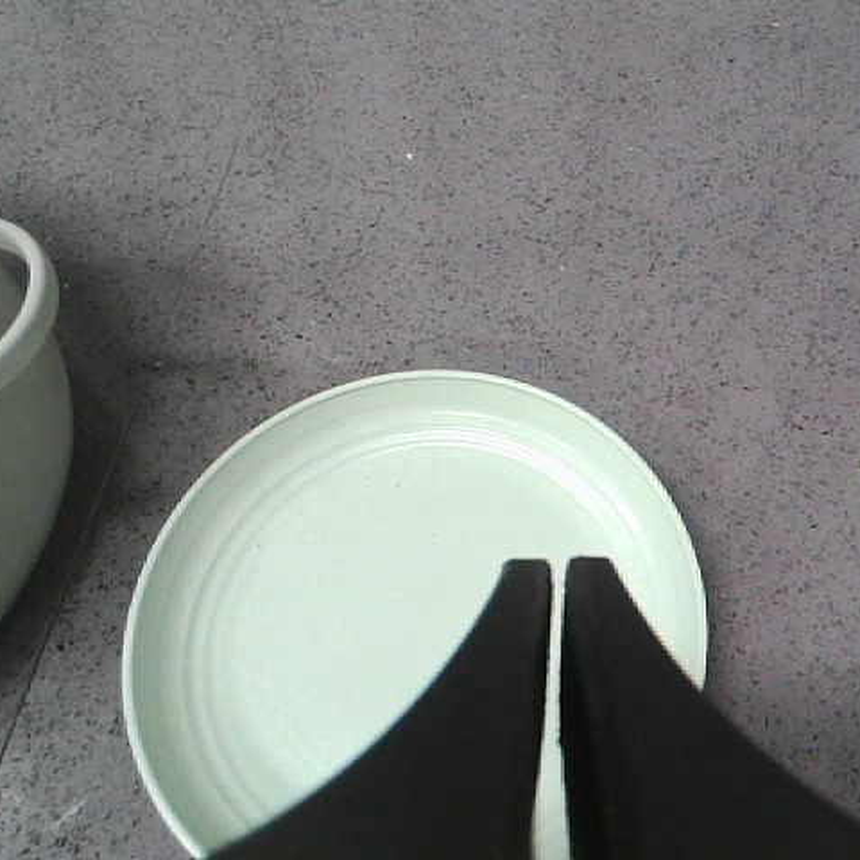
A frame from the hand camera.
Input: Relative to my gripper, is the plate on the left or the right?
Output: Left.
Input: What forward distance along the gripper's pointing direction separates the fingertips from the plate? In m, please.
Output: Roughly 0.193 meters.
